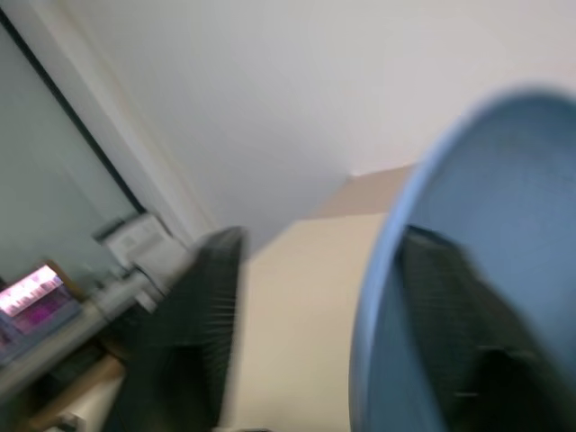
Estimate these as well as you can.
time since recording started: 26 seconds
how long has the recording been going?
it's been going for 26 seconds.
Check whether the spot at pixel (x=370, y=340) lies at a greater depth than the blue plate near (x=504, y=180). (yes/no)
no
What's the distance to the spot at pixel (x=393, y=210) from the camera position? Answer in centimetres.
8.9
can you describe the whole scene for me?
a big blue object with a curved rim fills the right side, with dark blurry gripper fingers near the bottom. behind it there's a beige surface and a plain pale wall. over on the left there's a glassy panel and a ledge with some clutter, including something with a glowing pink and purple screen.
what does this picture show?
it's a blurry, tilted close-up of a smooth blue rounded object, maybe a plate, between dark gripper fingers, with a pale wall behind.
